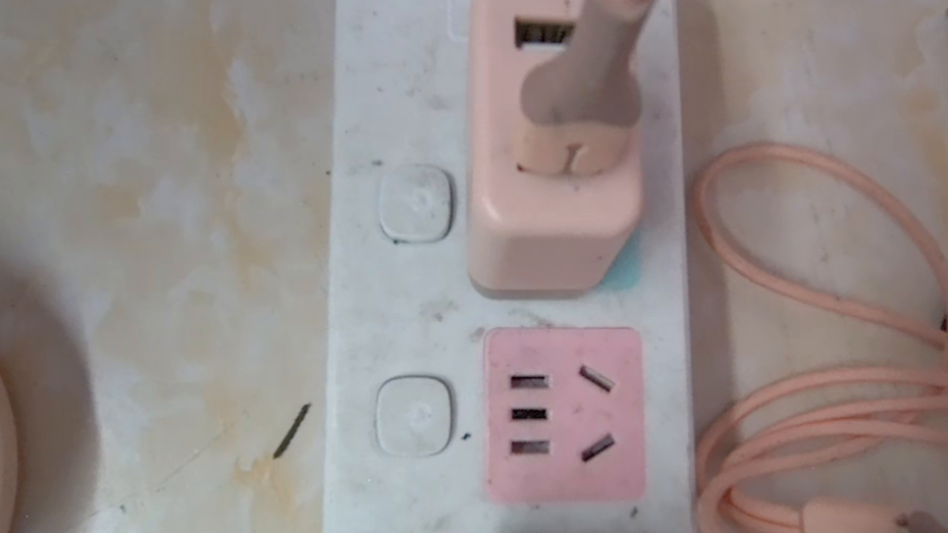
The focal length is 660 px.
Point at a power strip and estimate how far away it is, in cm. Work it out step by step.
Position in the image: (430, 430)
Edges: (327, 377), (689, 386)
Size in the image = sqrt((689 - 327)^2 + (386 - 377)^2) = 362 px
Actual size: about 7.6 cm
Depth = focal length * actual size / size in the image = 660 * 7.6 / 362 = 13.9 cm
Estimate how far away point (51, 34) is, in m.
0.168
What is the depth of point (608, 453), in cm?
13.9
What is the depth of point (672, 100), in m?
0.152
